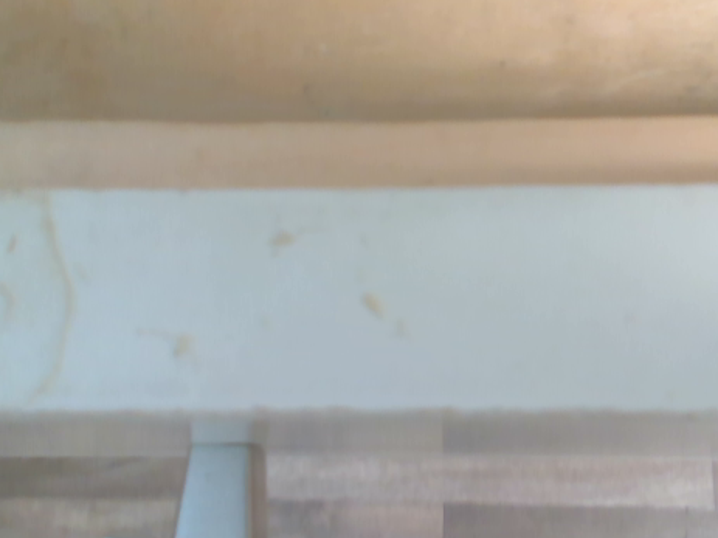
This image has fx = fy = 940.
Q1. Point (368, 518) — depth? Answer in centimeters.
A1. 88.6 centimeters

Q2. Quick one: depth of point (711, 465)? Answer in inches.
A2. 34.3 inches

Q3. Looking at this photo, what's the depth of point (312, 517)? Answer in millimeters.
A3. 891 millimeters

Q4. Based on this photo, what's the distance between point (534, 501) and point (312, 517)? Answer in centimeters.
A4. 20.7 centimeters

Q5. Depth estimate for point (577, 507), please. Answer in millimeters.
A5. 873 millimeters

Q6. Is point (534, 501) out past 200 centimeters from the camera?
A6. nope

